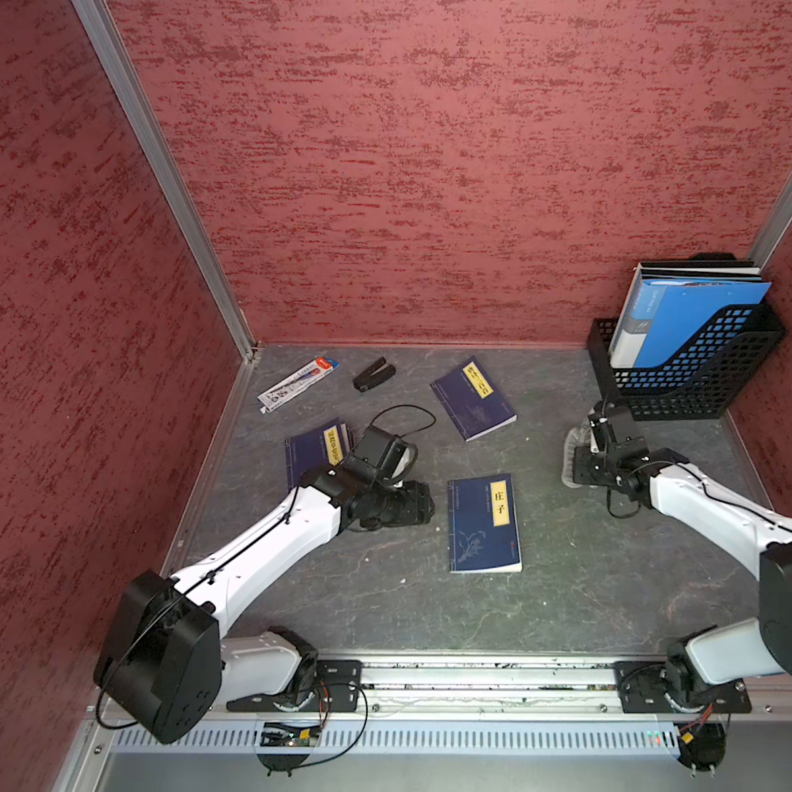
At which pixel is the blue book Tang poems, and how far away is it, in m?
(474, 401), 1.112 m
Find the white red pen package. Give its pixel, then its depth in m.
(316, 369), 1.165 m
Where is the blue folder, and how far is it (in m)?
(662, 322), 0.972 m
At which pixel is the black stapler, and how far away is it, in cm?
(382, 370), 115.9 cm
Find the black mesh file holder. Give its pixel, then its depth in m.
(714, 381), 1.000 m
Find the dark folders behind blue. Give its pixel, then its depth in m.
(699, 264), 1.071 m
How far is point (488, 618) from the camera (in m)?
0.826
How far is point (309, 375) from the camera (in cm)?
116.2
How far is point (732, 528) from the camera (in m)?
0.515
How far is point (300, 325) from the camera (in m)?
1.217
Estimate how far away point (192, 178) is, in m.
0.926
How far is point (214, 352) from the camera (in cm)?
111.9
